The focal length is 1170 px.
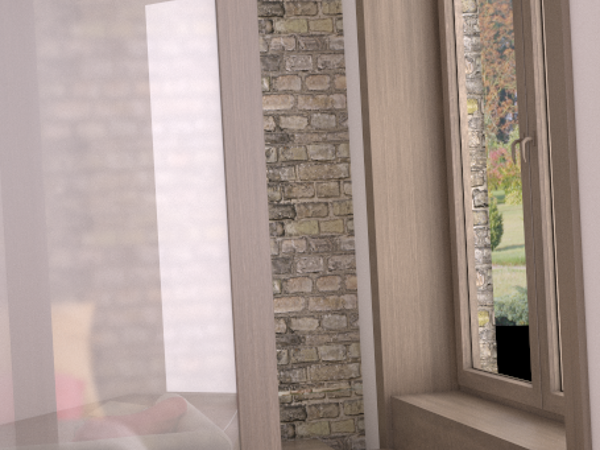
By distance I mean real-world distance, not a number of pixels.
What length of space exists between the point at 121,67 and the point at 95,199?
1.06 feet

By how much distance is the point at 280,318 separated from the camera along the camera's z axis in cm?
577

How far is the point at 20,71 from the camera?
2.73 m

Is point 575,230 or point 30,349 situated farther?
point 575,230

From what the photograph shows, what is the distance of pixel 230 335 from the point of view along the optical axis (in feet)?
9.32

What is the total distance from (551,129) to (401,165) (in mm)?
1819

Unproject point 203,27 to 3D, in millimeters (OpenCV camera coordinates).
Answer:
(-234, -480, 2841)

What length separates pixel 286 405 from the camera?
5.77 m

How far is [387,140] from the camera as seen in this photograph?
5.46 m

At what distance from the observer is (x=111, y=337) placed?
2.77 metres

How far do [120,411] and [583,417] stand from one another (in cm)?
152

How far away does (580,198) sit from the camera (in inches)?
141

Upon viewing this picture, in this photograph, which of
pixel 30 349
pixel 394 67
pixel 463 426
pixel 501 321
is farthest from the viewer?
pixel 394 67

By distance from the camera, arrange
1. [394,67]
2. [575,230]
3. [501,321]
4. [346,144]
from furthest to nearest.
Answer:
[346,144]
[394,67]
[501,321]
[575,230]

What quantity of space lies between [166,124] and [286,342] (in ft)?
10.1

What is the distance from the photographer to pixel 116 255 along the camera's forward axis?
278cm

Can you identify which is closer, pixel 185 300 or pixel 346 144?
pixel 185 300

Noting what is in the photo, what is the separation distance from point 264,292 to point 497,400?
2.51 meters

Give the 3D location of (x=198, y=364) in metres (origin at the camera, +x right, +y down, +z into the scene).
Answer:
(-0.25, 0.34, 2.82)

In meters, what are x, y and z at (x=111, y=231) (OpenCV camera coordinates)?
(-0.45, 0.02, 2.78)

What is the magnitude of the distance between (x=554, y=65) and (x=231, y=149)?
1.28 meters

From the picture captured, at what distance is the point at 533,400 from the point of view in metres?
4.70

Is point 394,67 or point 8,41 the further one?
point 394,67
